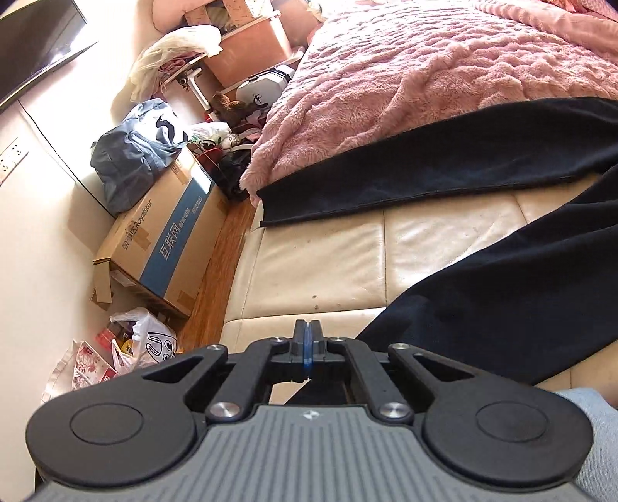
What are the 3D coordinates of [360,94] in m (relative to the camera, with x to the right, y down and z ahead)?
(0.096, -0.305, 0.475)

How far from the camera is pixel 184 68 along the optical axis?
105.1 centimetres

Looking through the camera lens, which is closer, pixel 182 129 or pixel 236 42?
pixel 182 129

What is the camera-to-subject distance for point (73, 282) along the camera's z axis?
0.784 metres

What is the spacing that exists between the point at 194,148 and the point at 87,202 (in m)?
0.589

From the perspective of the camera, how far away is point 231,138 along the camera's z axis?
141.5cm

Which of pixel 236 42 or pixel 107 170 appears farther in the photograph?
pixel 236 42

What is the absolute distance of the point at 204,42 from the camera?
1.051 metres

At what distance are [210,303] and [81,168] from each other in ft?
2.601

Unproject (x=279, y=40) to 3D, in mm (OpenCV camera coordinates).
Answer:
(-190, -1380, 1448)

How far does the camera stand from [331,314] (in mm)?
330

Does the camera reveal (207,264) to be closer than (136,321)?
No

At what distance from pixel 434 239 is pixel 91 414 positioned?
36.2 cm

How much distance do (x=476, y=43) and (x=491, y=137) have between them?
0.388 meters

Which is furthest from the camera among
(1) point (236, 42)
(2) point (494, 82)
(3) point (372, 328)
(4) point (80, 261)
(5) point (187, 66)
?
(1) point (236, 42)

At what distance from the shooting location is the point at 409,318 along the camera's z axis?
0.271 metres

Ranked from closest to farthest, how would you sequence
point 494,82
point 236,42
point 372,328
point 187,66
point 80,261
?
point 372,328 → point 494,82 → point 80,261 → point 187,66 → point 236,42

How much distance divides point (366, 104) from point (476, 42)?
41.0 cm

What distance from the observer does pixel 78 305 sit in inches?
30.97

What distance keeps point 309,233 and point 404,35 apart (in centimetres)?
89.1

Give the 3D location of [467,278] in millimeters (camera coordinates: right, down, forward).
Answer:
(161, 23, 262)

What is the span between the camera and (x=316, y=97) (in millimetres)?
539

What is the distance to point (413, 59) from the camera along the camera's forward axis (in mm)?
554
